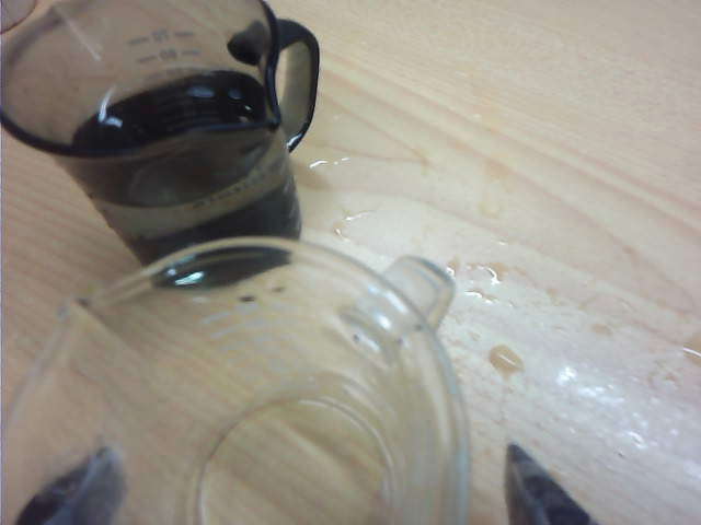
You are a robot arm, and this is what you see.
Input: What's the distance to the spot at pixel (512, 264) from the camera position? Measure in cm.
Output: 14.5cm
Input: Is distance camera to the spot at pixel (487, 280) smaller than 30cm? (yes/no)
Output: Yes
Input: What's the length of the vector from the spot at pixel (122, 54) to the spot at pixel (487, 280)? Measure in cm.
Output: 11.3cm
Input: Compute the depth of the spot at pixel (122, 54) in camera coordinates. Measure in cm.
Output: 12.4cm
Input: Which is farther from the spot the photo was taken from, the spot at pixel (38, 27) or the spot at pixel (401, 77)?
Output: The spot at pixel (401, 77)
